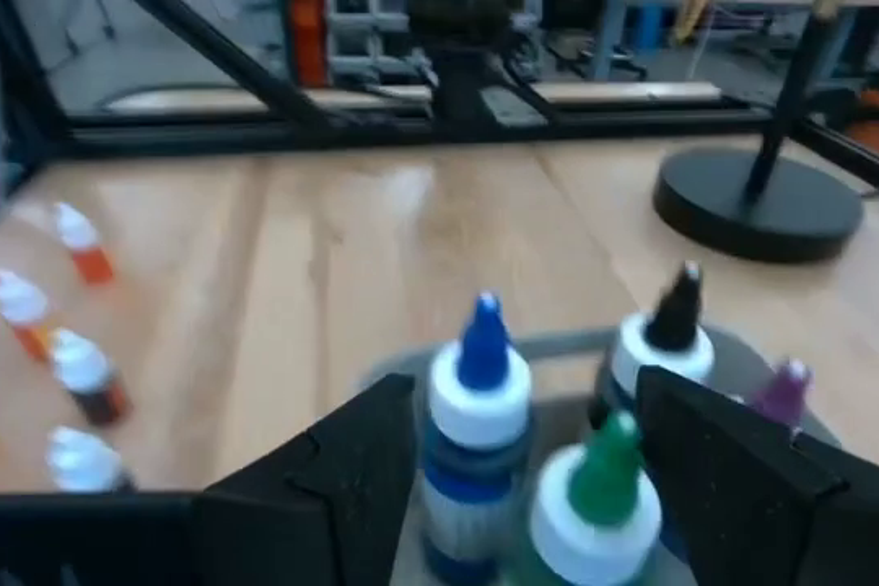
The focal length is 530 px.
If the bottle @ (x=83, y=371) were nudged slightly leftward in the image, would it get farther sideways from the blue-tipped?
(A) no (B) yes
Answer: B
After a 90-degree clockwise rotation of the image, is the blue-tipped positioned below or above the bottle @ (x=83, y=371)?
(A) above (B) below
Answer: B
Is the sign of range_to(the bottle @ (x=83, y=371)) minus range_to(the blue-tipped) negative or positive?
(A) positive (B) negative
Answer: A
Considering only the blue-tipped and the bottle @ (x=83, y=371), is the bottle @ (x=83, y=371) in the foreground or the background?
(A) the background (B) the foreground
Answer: A
